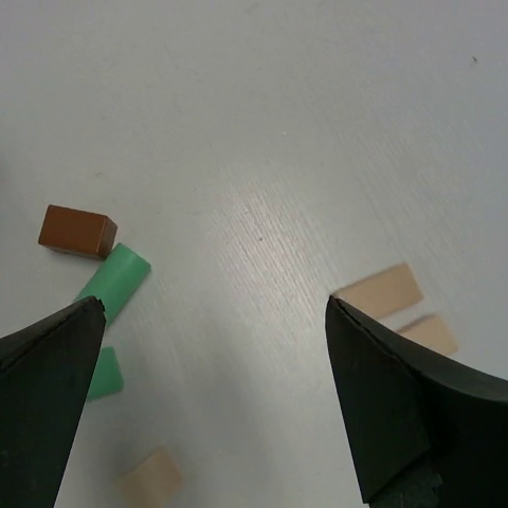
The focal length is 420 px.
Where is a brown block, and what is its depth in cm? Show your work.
Location: (74, 232)
Edge pixels: (42, 225), (113, 240)
Apparent span = sqrt((113 - 42)^2 + (240 - 225)^2) = 73 px
Actual span: about 5.0 cm
Distance from the camera = focal length * actual span / apparent span = 420 * 5.0 / 73 = 28.8 cm
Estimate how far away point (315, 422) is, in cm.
30.0
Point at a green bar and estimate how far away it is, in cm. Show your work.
Location: (121, 274)
Edge pixels: (97, 271), (130, 296)
Apparent span = sqrt((130 - 97)^2 + (296 - 271)^2) = 41 px
Actual span: about 2.9 cm
Distance from the camera = focal length * actual span / apparent span = 420 * 2.9 / 41 = 29.7 cm
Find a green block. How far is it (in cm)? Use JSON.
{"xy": [107, 378], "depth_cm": 29.2}
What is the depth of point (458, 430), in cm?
6.3
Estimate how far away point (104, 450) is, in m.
0.295
